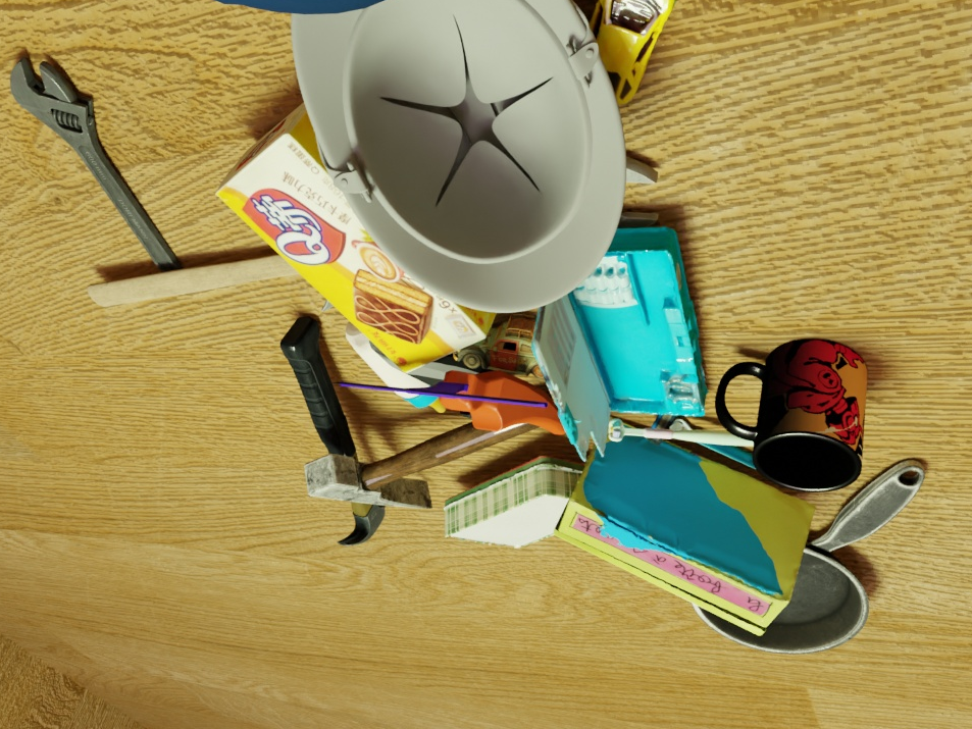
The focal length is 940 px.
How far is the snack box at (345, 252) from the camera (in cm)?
77.5
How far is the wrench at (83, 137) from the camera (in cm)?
88.6
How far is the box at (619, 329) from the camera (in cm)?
76.9
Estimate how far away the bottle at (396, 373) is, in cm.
94.0
